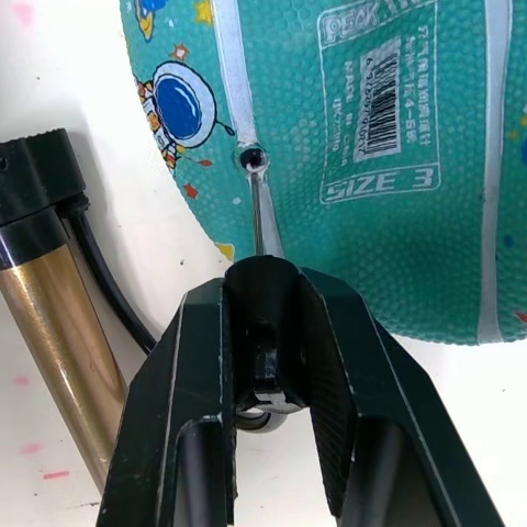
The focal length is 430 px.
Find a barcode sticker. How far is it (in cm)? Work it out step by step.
Location: (378, 137)
Edges: (377, 48), (377, 156)
Size in the image = 156 - 48 = 108 px
Physical size: about 2.6 cm
Depth = focal length * physical size / size in the image = 430 * 2.6 / 108 = 10.4 cm
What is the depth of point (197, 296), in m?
0.085
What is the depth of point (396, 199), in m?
0.112
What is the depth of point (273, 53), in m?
0.103
